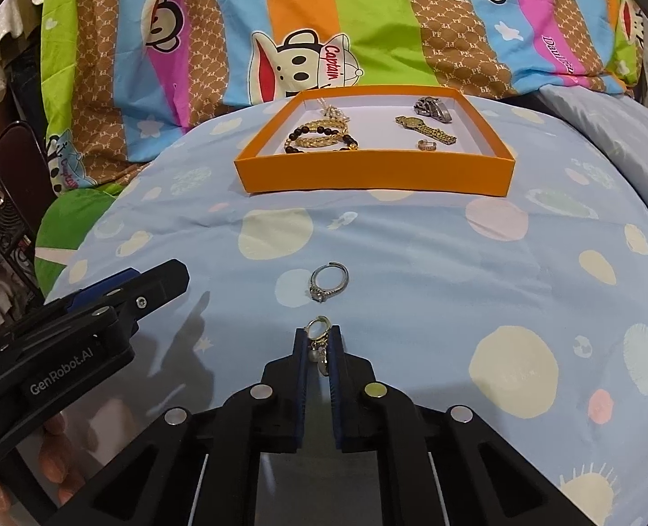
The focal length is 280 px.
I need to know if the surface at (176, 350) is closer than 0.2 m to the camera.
yes
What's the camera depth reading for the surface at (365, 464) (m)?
0.087 m
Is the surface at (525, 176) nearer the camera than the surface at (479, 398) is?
no
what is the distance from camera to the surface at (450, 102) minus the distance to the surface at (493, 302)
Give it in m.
0.169 m
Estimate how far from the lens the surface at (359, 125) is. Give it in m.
0.282 m
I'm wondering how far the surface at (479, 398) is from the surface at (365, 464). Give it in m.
0.054 m
